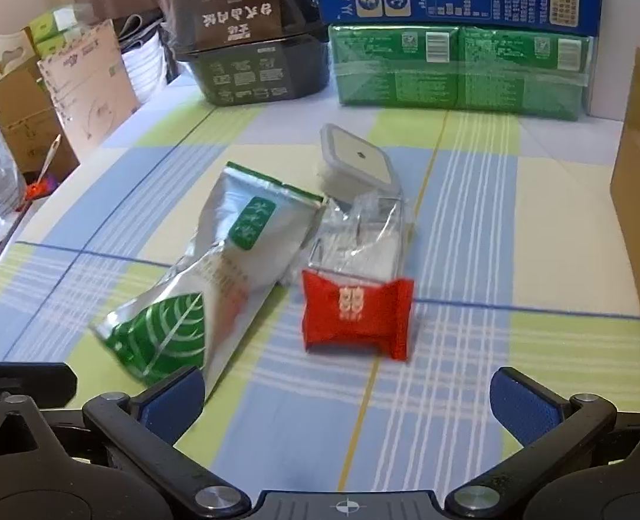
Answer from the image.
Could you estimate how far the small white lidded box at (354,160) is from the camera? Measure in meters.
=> Estimated at 0.309 meters.
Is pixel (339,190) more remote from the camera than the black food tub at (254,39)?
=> No.
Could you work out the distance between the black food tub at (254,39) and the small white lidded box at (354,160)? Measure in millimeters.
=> About 230 millimeters apart.
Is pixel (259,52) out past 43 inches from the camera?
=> No.
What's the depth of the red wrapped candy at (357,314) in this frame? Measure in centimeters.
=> Its depth is about 23.5 centimeters.
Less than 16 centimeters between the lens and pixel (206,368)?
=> No.
